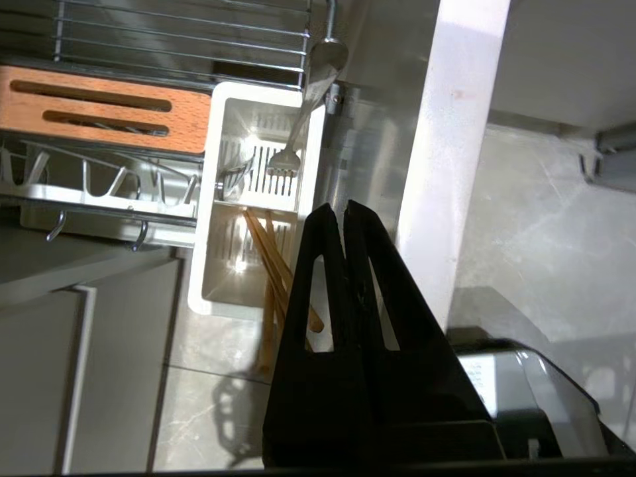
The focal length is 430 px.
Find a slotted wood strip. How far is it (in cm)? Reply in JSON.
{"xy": [80, 112], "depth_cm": 32.2}
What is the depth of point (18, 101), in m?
0.323
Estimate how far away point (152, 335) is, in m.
0.715
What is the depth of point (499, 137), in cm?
86.3
